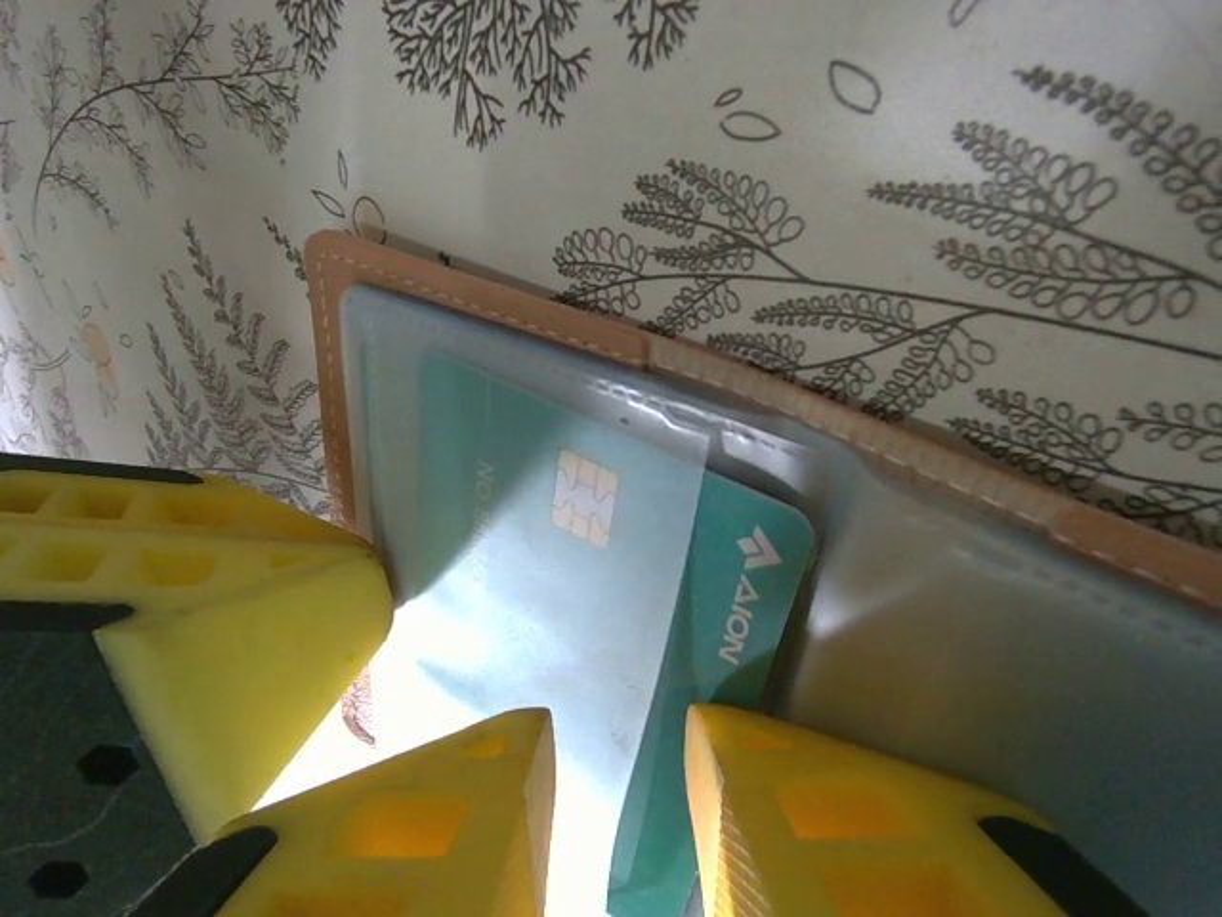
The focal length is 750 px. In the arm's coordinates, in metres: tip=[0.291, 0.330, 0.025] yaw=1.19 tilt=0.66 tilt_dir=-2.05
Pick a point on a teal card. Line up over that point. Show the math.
Teal card: at (554, 574)
Going straight down, the gripper lands at: (648, 720)
Gap right in the image ≈ -0.015 m
Gap up in the image ≈ 0.017 m
Image right, in the arm's axes = (cos(yaw), sin(yaw)) = (cos(1.19), sin(1.19)) = (0.372, 0.928)
Image up, in the arm's axes = (-sin(yaw), cos(yaw)) = (-0.928, 0.372)
Move = gap right · image right + gap up · image up = -0.015 · (0.372, 0.928) + 0.017 · (-0.928, 0.372) = (-0.021, -0.008) m
Target = tip + move = (0.291, 0.330) + (-0.021, -0.008) = (0.270, 0.322) m
Length of the move = √((-0.021)² + (-0.008)²) = 0.022 m
Lined up before the move (within 0.02 m)? 0.022 ≥ 0.02, so no
